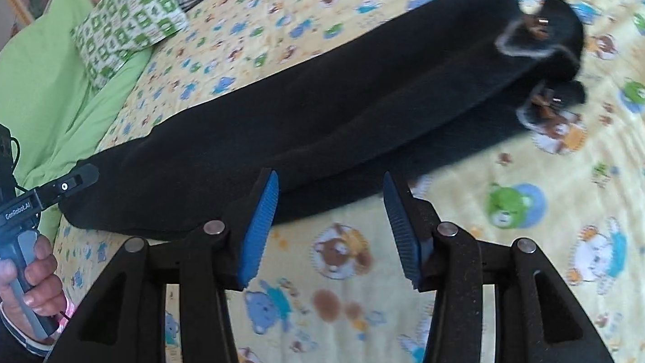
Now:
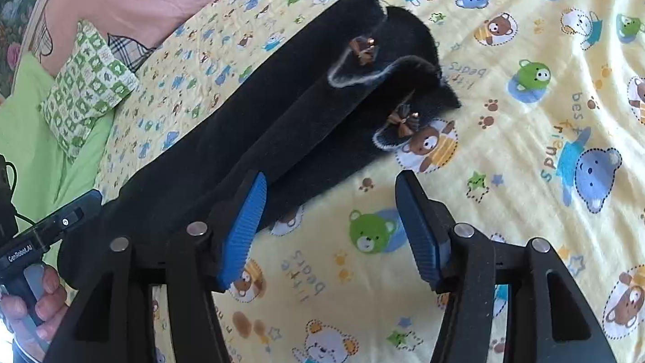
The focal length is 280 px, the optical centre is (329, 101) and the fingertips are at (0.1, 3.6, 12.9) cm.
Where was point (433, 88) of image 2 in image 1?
[566, 81]
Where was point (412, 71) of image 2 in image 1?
[559, 60]
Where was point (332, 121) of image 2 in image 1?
[490, 88]
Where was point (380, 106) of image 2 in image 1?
[522, 87]
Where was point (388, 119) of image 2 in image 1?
[530, 100]
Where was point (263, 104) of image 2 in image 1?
[393, 57]
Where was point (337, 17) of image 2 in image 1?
out of view
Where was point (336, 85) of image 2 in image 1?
[507, 53]
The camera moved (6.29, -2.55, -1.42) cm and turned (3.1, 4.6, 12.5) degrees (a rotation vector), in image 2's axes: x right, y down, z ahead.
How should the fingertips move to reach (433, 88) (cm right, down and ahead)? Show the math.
In image 1: (566, 81)
Lens distortion: too large to triangulate
Depth by eye ≈ 13.8 cm
Right of the camera ≈ 5.4 cm
Down from the camera ≈ -0.7 cm
Offset = (right, down, depth) − fingertips = (5.4, -0.7, 13.8) − (0.1, 3.6, 12.9) = (5.3, -4.3, 0.9) cm
Between the fingers? no
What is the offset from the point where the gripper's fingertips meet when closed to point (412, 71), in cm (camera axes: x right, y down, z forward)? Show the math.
In image 1: (559, 60)
Lens distortion: too large to triangulate
Depth by eye ≈ 13.6 cm
Right of the camera ≈ 4.2 cm
Down from the camera ≈ -1.5 cm
Offset = (right, down, depth) − fingertips = (4.2, -1.5, 13.6) − (0.1, 3.6, 12.9) = (4.1, -5.1, 0.7) cm
Between the fingers? no
